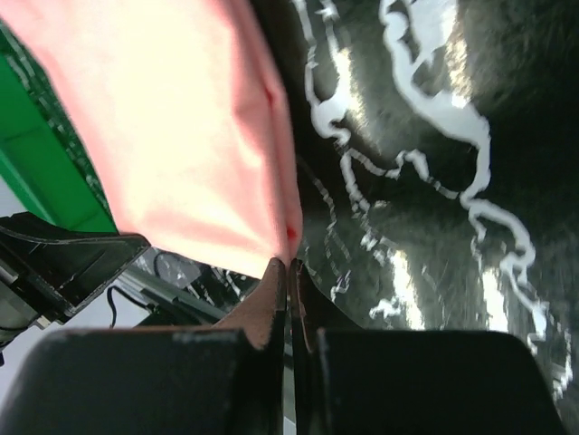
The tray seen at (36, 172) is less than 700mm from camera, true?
Yep.

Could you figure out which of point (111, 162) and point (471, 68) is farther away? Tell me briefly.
That's point (111, 162).

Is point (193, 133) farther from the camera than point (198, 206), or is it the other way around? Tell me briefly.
Point (198, 206) is farther.

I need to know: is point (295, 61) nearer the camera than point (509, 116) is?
Nope.

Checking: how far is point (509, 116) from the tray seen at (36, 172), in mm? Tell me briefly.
Around 492mm, point to point.

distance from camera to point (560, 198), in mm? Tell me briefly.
98mm, roughly.

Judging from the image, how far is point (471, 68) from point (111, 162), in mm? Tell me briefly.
About 265mm.

